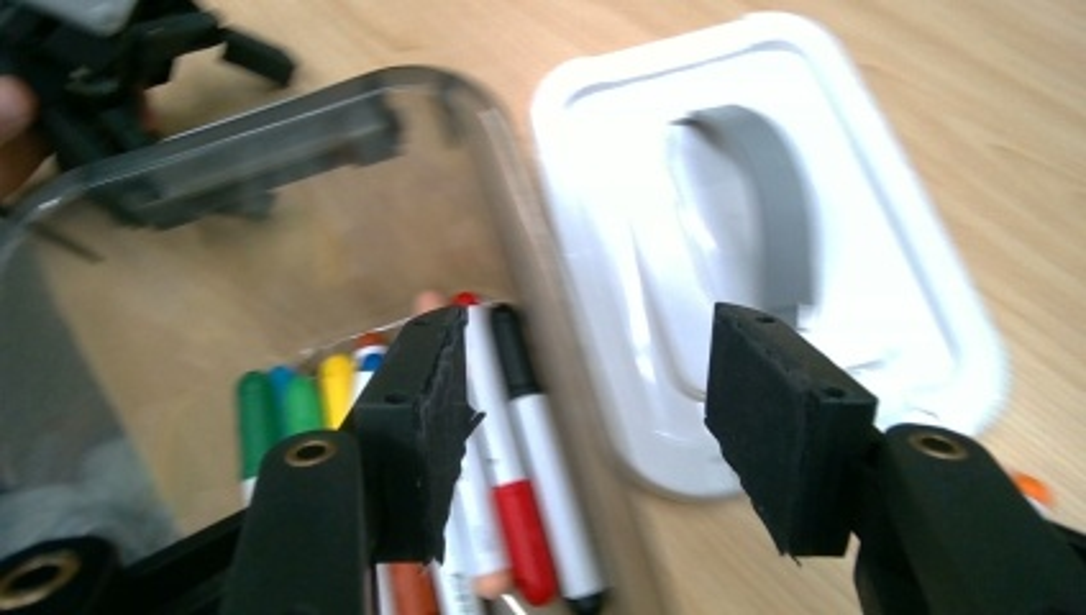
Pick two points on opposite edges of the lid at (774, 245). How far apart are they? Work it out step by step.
Actual size: about 16.9 cm
Opposite edges: (575, 297), (929, 206)
Size in the image = sqrt((929 - 575)^2 + (297 - 206)^2) = 366 px
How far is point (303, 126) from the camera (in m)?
0.174
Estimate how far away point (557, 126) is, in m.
0.297
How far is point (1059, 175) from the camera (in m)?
0.264
